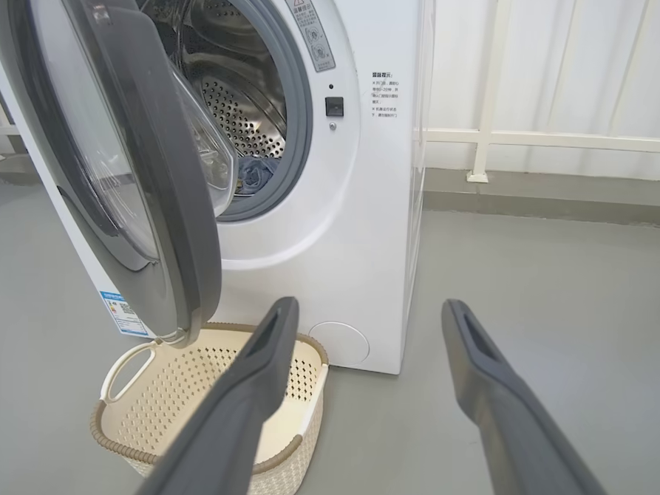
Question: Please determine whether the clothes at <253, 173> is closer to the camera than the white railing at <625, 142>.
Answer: yep

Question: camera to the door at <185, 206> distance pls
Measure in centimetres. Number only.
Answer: 23.1

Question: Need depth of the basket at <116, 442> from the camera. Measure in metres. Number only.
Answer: 0.443

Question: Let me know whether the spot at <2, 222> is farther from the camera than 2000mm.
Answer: nope

